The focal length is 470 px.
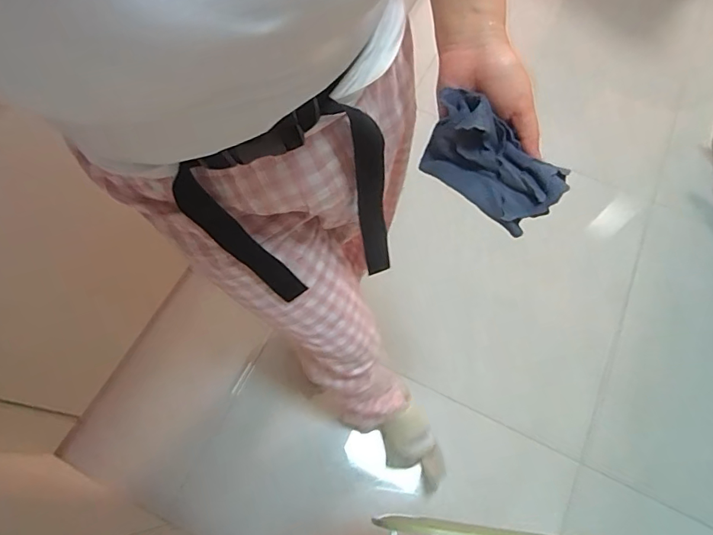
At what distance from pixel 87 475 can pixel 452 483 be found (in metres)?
0.786

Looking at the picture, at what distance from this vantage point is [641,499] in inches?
44.31

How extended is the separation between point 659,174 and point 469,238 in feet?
2.126

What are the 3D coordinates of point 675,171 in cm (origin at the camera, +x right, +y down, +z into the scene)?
(96.2, -28.8, 141.7)

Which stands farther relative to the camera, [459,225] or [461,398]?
[459,225]

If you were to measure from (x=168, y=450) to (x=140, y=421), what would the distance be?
9.3cm

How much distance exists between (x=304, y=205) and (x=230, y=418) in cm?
88.9

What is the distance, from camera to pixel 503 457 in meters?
1.137

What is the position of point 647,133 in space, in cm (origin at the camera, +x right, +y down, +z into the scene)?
(94.2, -43.4, 152.3)

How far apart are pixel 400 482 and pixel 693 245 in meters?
1.759

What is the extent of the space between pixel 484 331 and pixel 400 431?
14.60 inches

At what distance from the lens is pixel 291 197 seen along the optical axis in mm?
429

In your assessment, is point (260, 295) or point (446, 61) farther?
point (260, 295)

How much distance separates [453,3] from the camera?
1.194ft

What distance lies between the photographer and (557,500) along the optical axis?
3.611 ft

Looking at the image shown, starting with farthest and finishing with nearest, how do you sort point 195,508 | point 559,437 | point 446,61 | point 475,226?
point 475,226
point 559,437
point 195,508
point 446,61

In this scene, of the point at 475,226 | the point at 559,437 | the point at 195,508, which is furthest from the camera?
the point at 475,226

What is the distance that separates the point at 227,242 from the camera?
1.497 ft

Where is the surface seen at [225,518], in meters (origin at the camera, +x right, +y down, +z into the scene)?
(-0.295, 0.569, 1.065)

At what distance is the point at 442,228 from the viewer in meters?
1.316

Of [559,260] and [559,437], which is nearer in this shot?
[559,437]

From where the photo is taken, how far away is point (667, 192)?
1394 millimetres

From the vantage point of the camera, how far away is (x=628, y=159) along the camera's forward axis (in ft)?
4.978
